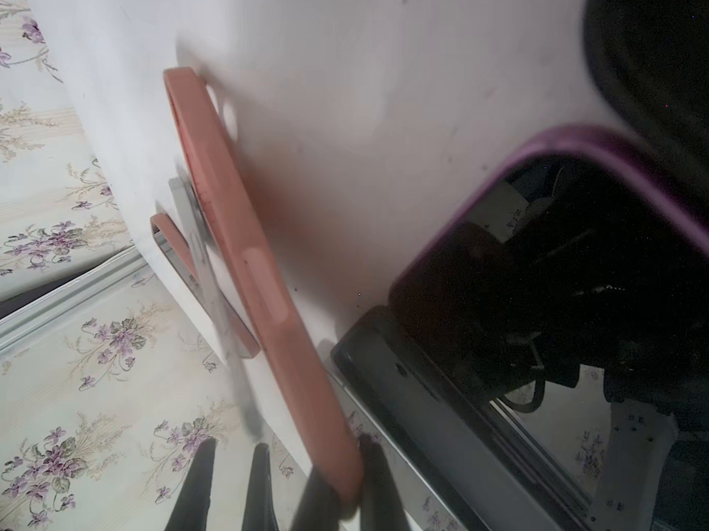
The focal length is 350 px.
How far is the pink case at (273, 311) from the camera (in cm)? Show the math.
Real size ≈ 13.5 cm
Opposite edges: (172, 69), (352, 500)
Apparent size = √((352 − 172)² + (500 − 69)²) = 467 px
Distance = focal length × real size / apparent size = 350 × 13.5 / 467 = 10.1 cm
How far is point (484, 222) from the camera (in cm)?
6.8
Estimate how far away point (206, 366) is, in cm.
66.8
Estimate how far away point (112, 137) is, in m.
0.315
